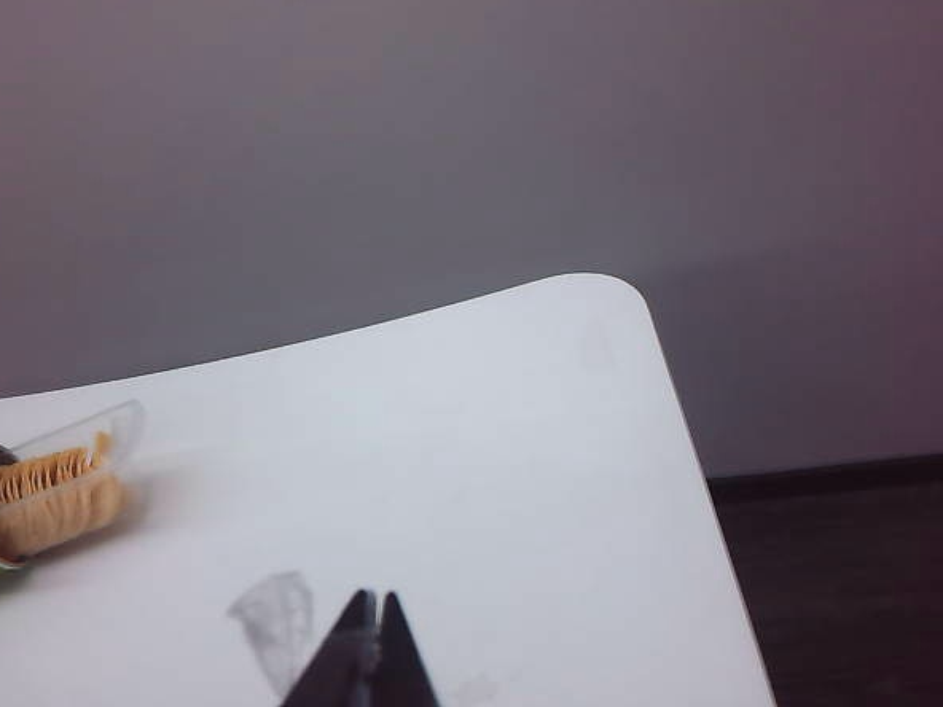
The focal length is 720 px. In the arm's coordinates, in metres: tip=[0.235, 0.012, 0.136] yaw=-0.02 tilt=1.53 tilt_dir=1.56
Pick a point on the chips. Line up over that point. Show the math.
Chips: pixel (56, 500)
Spot straight below the gripper: below the picture
Gap right in the picture ≈ -0.230 m
Gap up in the picture ≈ 0.189 m
Picture right, in the arm's axes = (cos(yaw), sin(yaw)) = (cos(-0.02), sin(-0.02)) = (1.000, -0.020)
Picture up, in the arm's axes = (-sin(yaw), cos(yaw)) = (0.020, 1.000)
Move = gap right × picture right + gap up × picture up = -0.230 × (1.000, -0.020) + 0.189 × (0.020, 1.000) = (-0.226, 0.194) m
Target = tip + move = (0.235, 0.012) + (-0.226, 0.194) = (0.009, 0.206) m
Length of the move = √((-0.226)² + 0.194²) = 0.298 m
Lined up before the move (within 0.02 m)? 0.298 ≥ 0.02, so no
